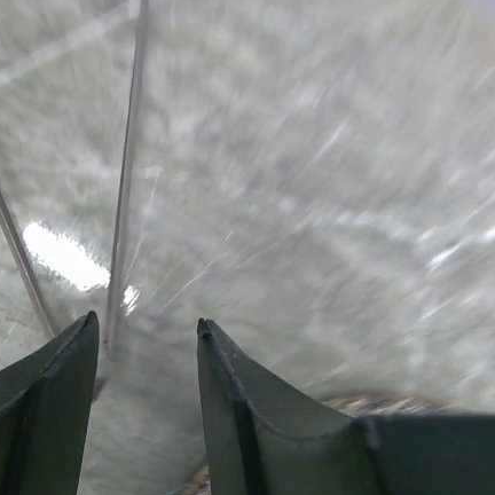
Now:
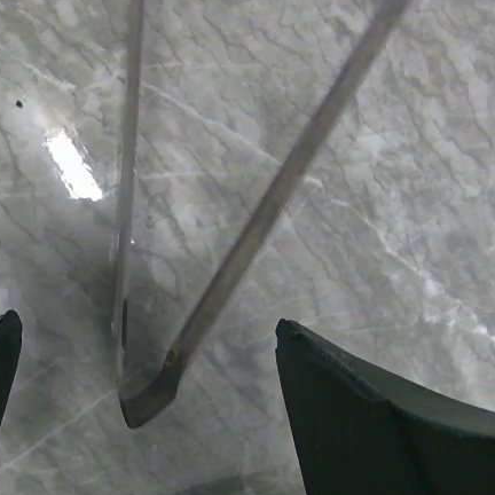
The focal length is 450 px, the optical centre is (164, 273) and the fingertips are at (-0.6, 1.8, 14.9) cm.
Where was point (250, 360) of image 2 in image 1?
[171, 319]
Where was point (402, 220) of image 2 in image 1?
[234, 169]
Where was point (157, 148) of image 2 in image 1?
[28, 203]
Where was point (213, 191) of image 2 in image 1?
[83, 214]
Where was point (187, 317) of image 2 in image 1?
[106, 311]
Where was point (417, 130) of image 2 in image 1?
[212, 102]
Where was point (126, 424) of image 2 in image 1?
[99, 409]
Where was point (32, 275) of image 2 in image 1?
out of view
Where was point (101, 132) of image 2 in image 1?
out of view
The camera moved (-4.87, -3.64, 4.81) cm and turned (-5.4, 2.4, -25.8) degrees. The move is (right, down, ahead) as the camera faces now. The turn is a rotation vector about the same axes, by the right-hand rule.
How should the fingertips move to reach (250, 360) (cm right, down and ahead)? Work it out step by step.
Match in image 1: (171, 319)
Lens distortion: small
Corrected for the turn = (171, 319) rotated by (5.4, -2.4, 25.8) degrees = (142, 272)
Disparity in x = 142 - 250 = -108 px
Pixels from centre = 142 - 164 = -22 px
Depth = (focal length · move right - pixels from centre · move ahead) / disparity = (450 · (-4.87) - (-22) · 4.81) / (-108) = (-2191.5 - (-105.82)) / (-108) = -2085.68 / (-108) = 19.3 cm
Right of the camera = (x - centre x) · depth / focal length = (250 - 164) · 19.3 / 450 = 3.7 cm
Down from the camera = (y - centre y) · depth / focal length = (360 - 273) · 19.3 / 450 = 3.7 cm
Offset = (right, down, depth) - fingertips = (3.7, 3.7, 19.3) - (-0.6, 1.8, 14.9) = (4.3, 1.9, 4.4) cm
If I closed now, would that point be between the fingertips? no
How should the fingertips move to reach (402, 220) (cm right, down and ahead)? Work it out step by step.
Match in image 1: (234, 169)
Lens distortion: small
Corrected for the turn = (234, 169) rotated by (5.4, -2.4, 25.8) degrees = (265, 163)
Disparity in x = 265 - 402 = -137 px
Pixels from centre = 265 - 164 = 101 px
Depth = (focal length · move right - pixels from centre · move ahead) / disparity = (450 · (-4.87) - 101 · 4.81) / (-137) = (-2191.5 - 485.81) / (-137) = -2677.31 / (-137) = 19.5 cm
Right of the camera = (x - centre x) · depth / focal length = (402 - 164) · 19.5 / 450 = 10.3 cm
Down from the camera = (y - centre y) · depth / focal length = (220 - 273) · 19.5 / 450 = -2.3 cm
Offset = (right, down, depth) - fingertips = (10.3, -2.3, 19.5) - (-0.6, 1.8, 14.9) = (10.9, -4.1, 4.6) cm
If I closed now, would that point be between the fingertips? no
